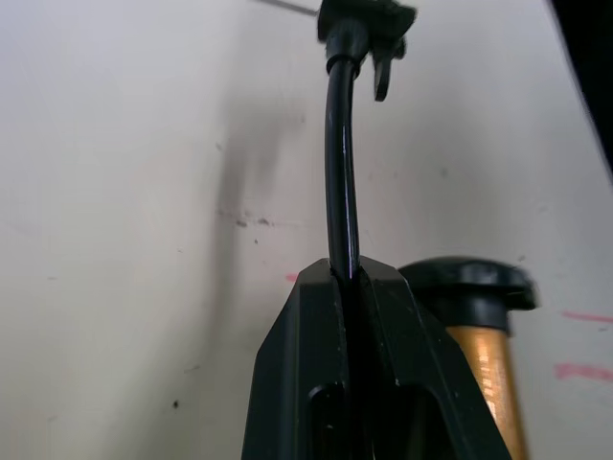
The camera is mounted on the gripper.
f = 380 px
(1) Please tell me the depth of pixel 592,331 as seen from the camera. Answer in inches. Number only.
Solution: 5.4
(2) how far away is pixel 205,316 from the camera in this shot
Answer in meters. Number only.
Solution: 0.127
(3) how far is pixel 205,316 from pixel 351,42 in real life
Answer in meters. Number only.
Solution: 0.096
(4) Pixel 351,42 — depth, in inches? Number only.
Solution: 4.0
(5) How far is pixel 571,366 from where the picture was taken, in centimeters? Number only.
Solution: 13.0
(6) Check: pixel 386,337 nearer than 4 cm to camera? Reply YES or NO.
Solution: NO
